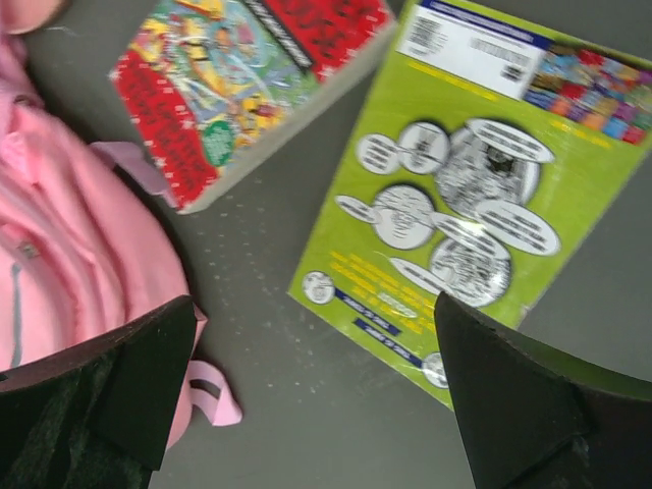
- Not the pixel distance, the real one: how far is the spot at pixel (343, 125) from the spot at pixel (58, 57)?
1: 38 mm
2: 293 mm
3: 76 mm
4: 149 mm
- 2
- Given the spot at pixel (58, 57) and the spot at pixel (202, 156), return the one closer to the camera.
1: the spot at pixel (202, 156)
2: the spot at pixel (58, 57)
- 1
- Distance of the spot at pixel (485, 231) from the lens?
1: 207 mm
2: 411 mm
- 1
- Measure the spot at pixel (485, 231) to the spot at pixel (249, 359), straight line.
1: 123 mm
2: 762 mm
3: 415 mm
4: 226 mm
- 4
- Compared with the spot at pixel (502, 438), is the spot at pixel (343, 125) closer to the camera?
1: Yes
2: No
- 2
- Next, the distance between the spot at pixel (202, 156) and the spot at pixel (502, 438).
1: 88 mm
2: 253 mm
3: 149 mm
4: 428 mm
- 2
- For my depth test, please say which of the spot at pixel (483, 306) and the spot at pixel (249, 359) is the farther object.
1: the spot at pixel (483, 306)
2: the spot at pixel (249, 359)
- 2
